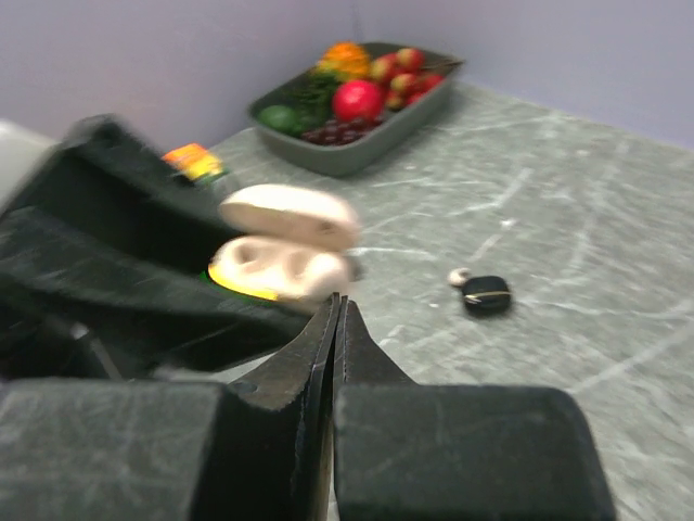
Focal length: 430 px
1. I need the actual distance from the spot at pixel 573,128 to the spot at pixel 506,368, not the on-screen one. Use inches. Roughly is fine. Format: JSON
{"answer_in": 18}
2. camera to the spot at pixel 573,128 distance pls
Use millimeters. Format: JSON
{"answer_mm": 666}
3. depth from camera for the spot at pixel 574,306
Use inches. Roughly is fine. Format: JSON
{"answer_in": 18}
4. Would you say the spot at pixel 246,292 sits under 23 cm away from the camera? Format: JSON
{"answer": true}
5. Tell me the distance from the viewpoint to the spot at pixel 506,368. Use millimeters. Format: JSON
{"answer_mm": 408}
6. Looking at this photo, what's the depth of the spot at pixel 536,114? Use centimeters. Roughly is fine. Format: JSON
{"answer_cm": 71}
